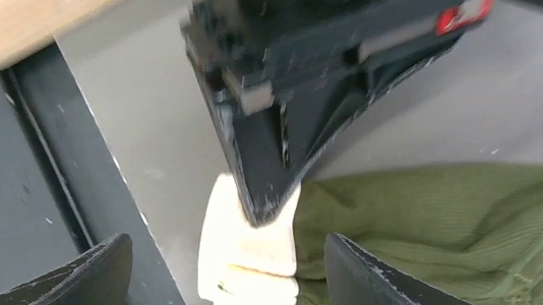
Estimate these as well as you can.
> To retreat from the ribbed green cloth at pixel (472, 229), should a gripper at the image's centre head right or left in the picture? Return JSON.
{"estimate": "left"}
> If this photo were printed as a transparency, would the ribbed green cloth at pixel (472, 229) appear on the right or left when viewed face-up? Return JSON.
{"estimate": "right"}
